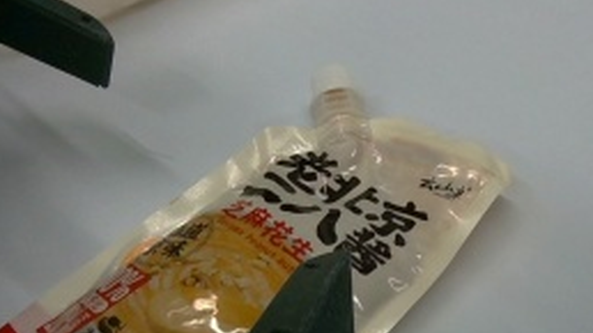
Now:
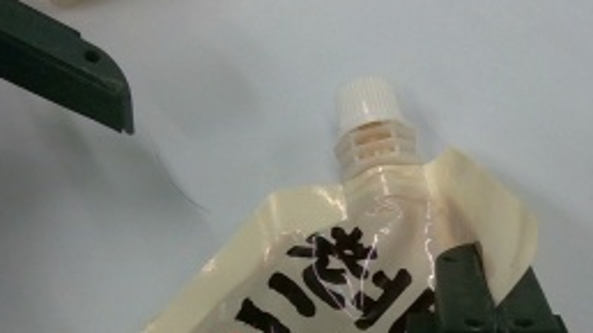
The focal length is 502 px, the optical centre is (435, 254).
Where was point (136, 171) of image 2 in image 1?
[107, 146]
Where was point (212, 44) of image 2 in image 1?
[156, 71]
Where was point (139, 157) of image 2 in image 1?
[107, 139]
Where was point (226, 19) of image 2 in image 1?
[164, 57]
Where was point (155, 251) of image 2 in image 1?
[131, 188]
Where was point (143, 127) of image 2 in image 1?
[107, 121]
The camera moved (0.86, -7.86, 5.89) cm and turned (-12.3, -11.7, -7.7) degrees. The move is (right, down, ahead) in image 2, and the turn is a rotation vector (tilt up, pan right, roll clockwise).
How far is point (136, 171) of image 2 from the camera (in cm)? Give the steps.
In image 1: (107, 146)
Lens distortion: small
With the camera's turn undone = (107, 146) rotated by (12.3, 11.7, 7.7) degrees = (242, 7)
Shift in y = 7 - 171 = -164 px
Pixels from centre = 7 - 254 = -247 px
Depth = (focal length * move down - pixels from centre * move ahead) / shift = (502 * (-7.86) - (-247) * 5.89) / (-164) = (-3945.72 - (-1454.83)) / (-164) = -2490.89 / (-164) = 15.2 cm
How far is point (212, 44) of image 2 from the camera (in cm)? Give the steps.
In image 1: (156, 71)
Lens distortion: small
With the camera's turn undone = (156, 71) rotated by (12.3, 11.7, 7.7) degrees = (289, -72)
Shift in y = -72 - 44 = -116 px
Pixels from centre = -72 - 254 = -326 px
Depth = (focal length * move down - pixels from centre * move ahead) / shift = (502 * (-7.86) - (-326) * 5.89) / (-116) = (-3945.72 - (-1920.14)) / (-116) = -2025.58 / (-116) = 17.5 cm
